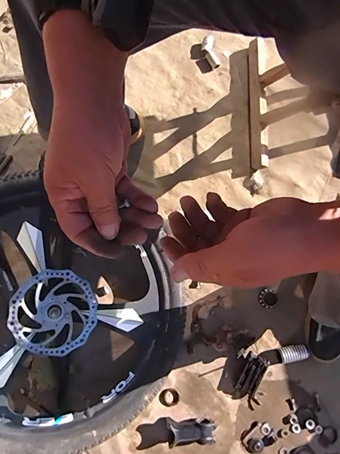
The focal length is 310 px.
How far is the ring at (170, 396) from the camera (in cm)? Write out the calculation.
Endpoints: (158, 397), (179, 397)
Physical size ≈ 4.6 cm
Size in pixels = 179 − 158 = 21 px
Depth = focal length × physical size / size in pixels = 310 × 4.6 / 21 = 67.9 cm
